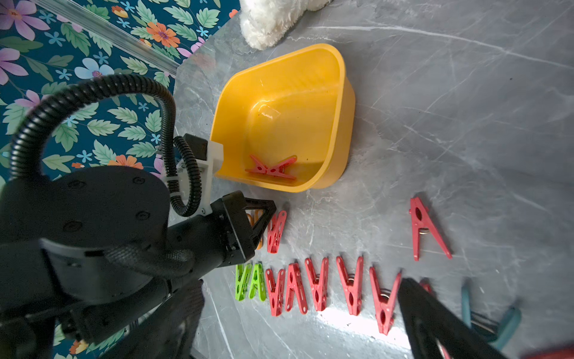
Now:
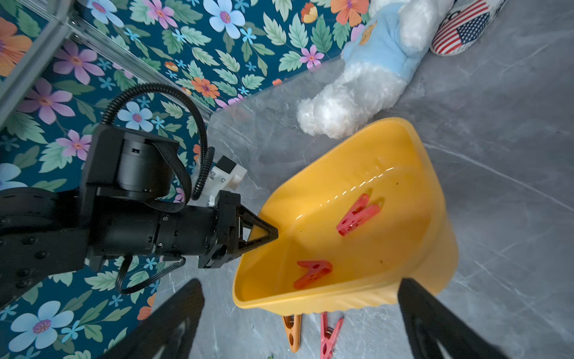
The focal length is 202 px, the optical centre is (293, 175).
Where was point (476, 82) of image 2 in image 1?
out of view
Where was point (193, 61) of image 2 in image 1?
[140, 1]
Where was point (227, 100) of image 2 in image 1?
[189, 48]
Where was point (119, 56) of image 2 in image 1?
[62, 7]
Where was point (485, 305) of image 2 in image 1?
[410, 161]
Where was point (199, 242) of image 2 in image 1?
moved
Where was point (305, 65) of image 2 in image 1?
out of view
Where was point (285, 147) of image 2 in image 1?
hidden
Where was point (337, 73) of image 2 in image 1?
out of view
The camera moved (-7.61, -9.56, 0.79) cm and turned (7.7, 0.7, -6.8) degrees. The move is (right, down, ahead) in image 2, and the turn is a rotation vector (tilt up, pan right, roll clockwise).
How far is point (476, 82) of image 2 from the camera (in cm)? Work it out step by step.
Same point in image 1: out of view, so can't triangulate
Depth by eye ≈ 27.9 cm
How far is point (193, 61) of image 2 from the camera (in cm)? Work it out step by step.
Same point in image 1: (140, 1)
Lens distortion: small, but non-square pixels can throw off triangulation
Depth by eye ≈ 56.8 cm
